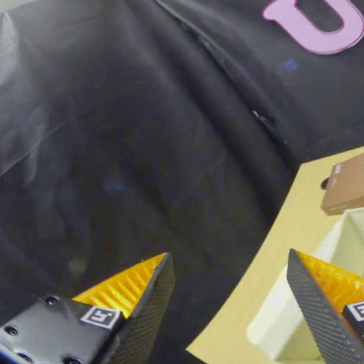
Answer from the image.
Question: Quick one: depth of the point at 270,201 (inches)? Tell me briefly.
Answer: The distance between the lens and the point at 270,201 is 33.5 in.

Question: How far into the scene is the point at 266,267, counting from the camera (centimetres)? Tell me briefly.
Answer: The z-distance from the camera to the point at 266,267 is 56.2 cm.

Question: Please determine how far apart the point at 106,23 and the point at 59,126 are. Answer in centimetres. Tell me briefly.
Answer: The distance of the point at 106,23 from the point at 59,126 is about 50.1 cm.

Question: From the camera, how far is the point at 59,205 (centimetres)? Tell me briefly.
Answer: The point at 59,205 is at a depth of 53.8 cm.

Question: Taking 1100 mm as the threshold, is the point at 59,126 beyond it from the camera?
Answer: No

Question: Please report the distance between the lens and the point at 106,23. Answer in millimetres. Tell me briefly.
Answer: The point at 106,23 has a depth from the camera of 650 mm.

